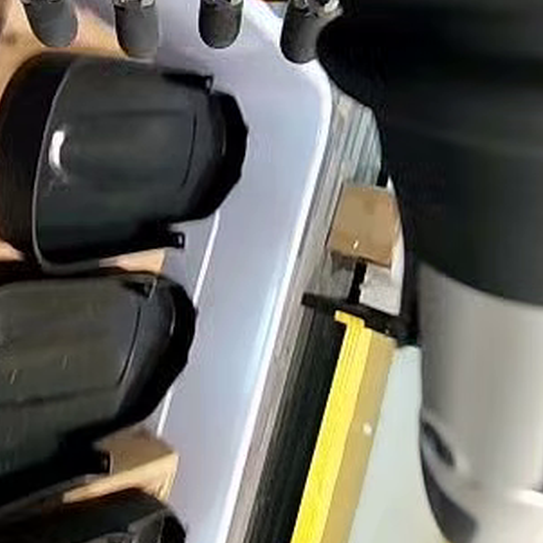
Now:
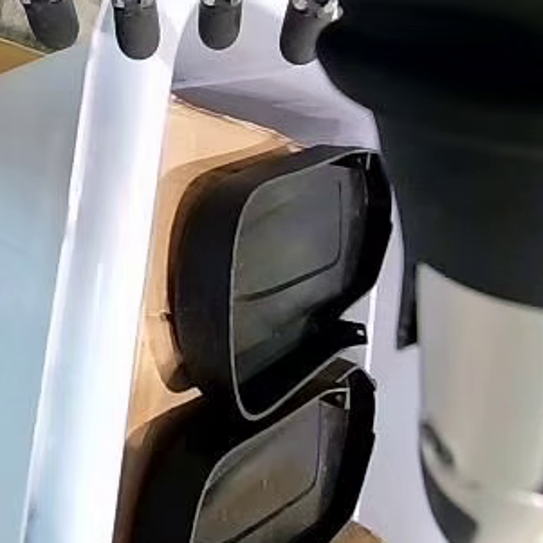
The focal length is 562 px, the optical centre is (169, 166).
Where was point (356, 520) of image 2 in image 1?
[148, 428]
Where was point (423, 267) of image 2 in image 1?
on the gripper
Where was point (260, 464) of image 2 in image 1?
[60, 341]
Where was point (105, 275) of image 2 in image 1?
out of view
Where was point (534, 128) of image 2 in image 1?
on the gripper
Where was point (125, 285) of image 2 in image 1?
out of view
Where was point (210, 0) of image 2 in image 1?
on the gripper
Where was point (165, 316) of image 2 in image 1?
out of view
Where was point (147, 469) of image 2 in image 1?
out of view
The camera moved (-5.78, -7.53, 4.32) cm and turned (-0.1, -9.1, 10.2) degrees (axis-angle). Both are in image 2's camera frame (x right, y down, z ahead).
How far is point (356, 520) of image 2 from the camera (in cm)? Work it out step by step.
In image 1: (148, 428)
Lens distortion: small
With the camera's turn undone = (148, 428) rotated by (0.1, 9.1, -10.2) degrees = (285, 422)
Disparity in y = 422 - 520 = -98 px
Pixels from centre = 422 - 166 = 256 px
Depth = (focal length * move down - pixels from centre * move ahead) / disparity = (562 * (-7.53) - 256 * 4.32) / (-98) = (-4231.86 - 1105.92) / (-98) = -5337.78 / (-98) = 54.5 cm
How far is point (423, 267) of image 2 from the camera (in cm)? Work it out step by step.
In image 1: it moves with the camera, so can't triangulate
Depth by eye ≈ 7.2 cm
